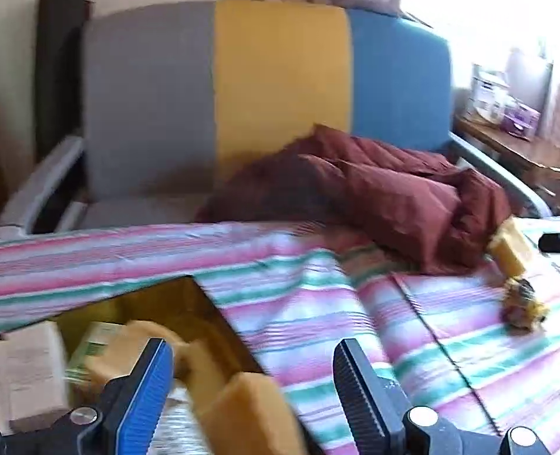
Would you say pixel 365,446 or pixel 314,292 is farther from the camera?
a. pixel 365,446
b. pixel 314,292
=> b
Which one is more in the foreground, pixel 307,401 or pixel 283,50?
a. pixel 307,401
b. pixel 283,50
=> a
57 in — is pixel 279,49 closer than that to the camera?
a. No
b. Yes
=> b
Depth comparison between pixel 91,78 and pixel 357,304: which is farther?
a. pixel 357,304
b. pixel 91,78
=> b
